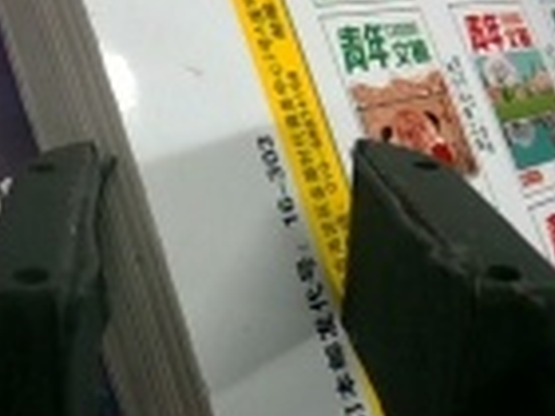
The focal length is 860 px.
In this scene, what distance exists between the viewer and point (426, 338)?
0.08 m

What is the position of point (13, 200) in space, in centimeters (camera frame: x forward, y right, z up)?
(8.1, -2.6, 0.1)

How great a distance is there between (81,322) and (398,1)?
3.74 inches

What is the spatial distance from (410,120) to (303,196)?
0.121ft

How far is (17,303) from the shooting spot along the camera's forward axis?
0.217 ft

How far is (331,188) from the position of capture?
0.11m

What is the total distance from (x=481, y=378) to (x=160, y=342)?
0.03 m

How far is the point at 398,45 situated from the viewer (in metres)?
0.14

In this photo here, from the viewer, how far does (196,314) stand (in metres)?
0.09

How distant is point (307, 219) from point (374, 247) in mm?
14

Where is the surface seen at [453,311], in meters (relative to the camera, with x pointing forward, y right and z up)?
(0.076, 0.014, -0.009)

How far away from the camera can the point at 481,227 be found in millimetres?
83

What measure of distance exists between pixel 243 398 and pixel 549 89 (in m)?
0.12

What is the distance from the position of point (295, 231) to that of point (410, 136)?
0.04 meters

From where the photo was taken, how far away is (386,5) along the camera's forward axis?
143 millimetres

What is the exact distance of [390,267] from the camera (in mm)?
88

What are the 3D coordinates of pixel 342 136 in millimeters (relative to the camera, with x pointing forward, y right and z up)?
(117, 8, 10)

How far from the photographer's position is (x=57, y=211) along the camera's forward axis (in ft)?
0.26
